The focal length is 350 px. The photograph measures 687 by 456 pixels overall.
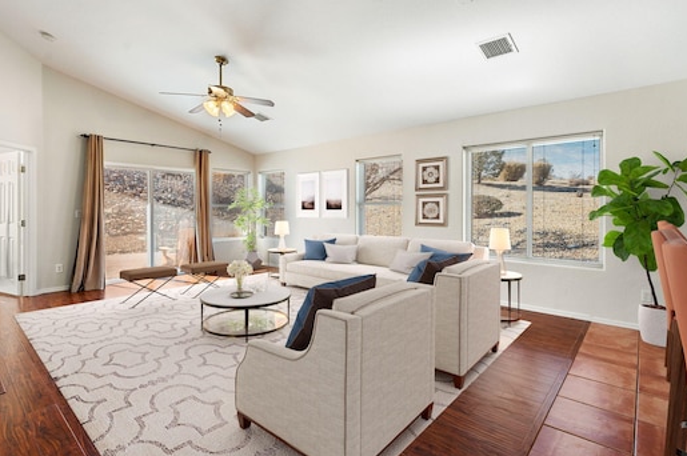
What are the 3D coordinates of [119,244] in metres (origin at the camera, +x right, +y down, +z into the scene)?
(-3.95, 0.28, 6.21)

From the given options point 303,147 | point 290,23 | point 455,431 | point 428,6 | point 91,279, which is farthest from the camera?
point 303,147

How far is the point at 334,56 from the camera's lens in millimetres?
3905

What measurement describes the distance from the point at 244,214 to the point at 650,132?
22.1 ft

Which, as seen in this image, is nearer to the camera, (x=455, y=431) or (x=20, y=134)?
(x=455, y=431)

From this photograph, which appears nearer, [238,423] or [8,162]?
[238,423]

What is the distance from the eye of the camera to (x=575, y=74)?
362cm

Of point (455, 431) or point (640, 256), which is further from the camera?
point (640, 256)

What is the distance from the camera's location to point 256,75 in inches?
182

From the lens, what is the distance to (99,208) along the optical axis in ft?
18.6

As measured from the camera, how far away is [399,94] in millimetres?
4553

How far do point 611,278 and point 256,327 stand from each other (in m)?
3.90

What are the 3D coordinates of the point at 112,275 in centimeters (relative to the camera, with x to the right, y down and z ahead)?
(-401, 81, 615)

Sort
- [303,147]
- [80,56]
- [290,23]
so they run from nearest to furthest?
[290,23] < [80,56] < [303,147]

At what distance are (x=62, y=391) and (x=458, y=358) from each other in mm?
2821

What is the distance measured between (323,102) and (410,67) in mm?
1609

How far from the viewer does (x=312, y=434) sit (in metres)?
1.70

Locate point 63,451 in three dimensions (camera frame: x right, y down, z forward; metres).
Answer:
(-1.48, 1.17, 1.92)

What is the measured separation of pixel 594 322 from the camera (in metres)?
4.09

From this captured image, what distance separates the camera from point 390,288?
2054mm

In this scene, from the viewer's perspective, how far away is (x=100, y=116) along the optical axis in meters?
5.78

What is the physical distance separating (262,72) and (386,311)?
12.9 feet

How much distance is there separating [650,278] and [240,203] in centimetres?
642
